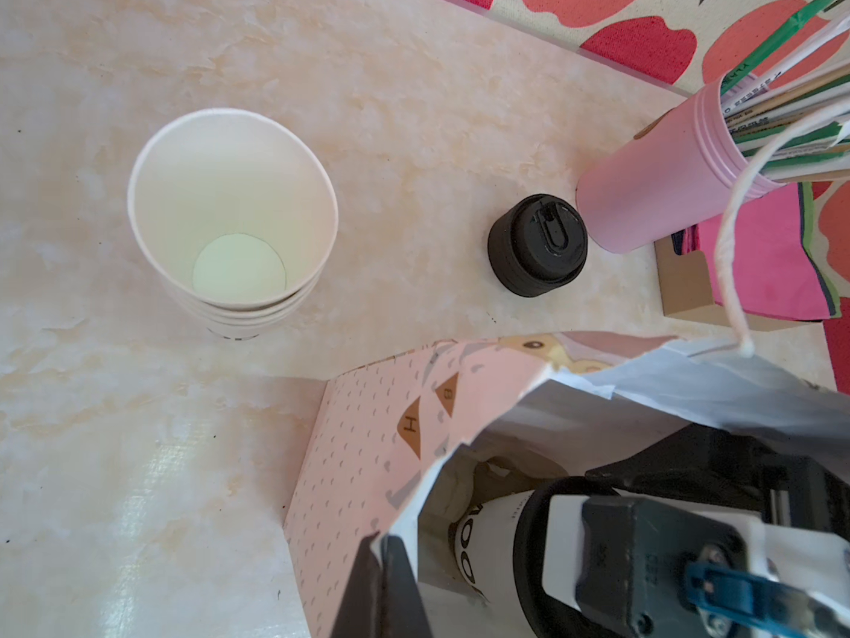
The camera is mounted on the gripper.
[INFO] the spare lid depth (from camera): 376 millimetres
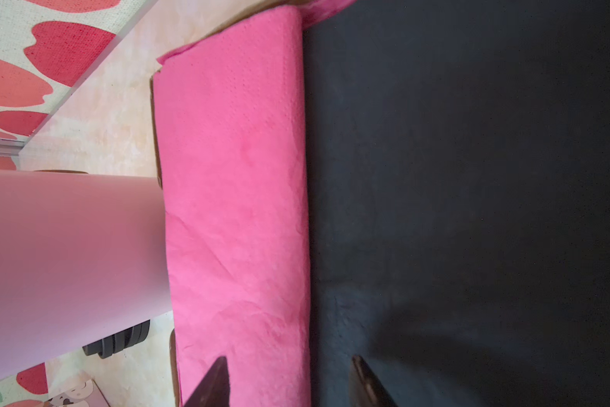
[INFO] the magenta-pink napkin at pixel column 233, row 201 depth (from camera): 123 millimetres
